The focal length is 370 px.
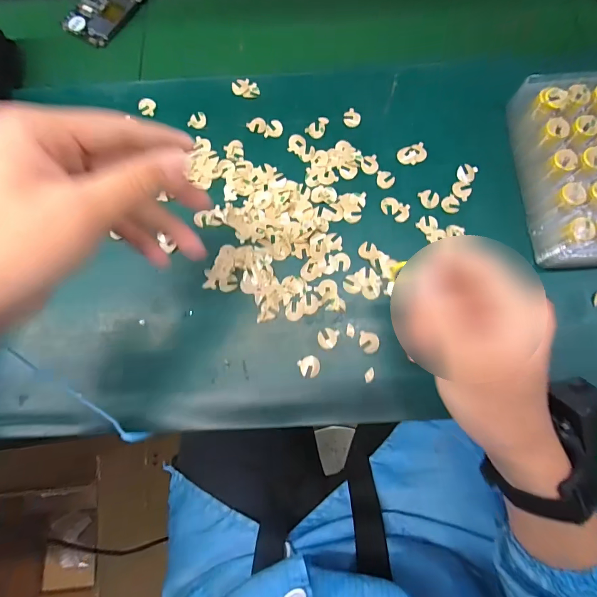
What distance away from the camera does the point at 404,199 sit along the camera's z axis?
347 mm

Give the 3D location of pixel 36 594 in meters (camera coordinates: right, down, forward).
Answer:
(-0.538, 0.609, 0.871)

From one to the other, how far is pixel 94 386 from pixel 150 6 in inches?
16.74

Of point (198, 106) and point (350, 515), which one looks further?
point (350, 515)

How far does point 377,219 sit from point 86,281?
280mm

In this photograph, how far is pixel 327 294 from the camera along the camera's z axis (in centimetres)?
34.4

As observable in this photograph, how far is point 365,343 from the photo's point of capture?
333 millimetres

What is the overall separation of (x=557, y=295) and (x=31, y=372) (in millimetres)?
481

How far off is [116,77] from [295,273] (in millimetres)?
301

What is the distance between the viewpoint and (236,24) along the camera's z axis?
408mm

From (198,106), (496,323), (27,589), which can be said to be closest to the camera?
(496,323)

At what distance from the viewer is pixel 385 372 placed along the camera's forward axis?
1.073ft

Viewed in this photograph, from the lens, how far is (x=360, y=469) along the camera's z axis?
0.486 metres

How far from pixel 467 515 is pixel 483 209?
32.7 centimetres

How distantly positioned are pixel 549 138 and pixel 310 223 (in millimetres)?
222

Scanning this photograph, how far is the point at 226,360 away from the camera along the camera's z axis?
1.137 ft

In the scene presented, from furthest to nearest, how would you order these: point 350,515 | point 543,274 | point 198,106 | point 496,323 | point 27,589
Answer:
point 27,589
point 350,515
point 198,106
point 543,274
point 496,323

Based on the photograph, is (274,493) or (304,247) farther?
(274,493)

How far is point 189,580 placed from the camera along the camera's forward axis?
1.474ft

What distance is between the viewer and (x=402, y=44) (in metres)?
0.389

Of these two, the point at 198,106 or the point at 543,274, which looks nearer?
the point at 543,274

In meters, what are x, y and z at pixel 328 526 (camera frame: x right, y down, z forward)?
(0.035, 0.244, 0.424)

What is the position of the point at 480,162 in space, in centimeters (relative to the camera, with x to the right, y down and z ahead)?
(17.8, -13.3, 34.0)
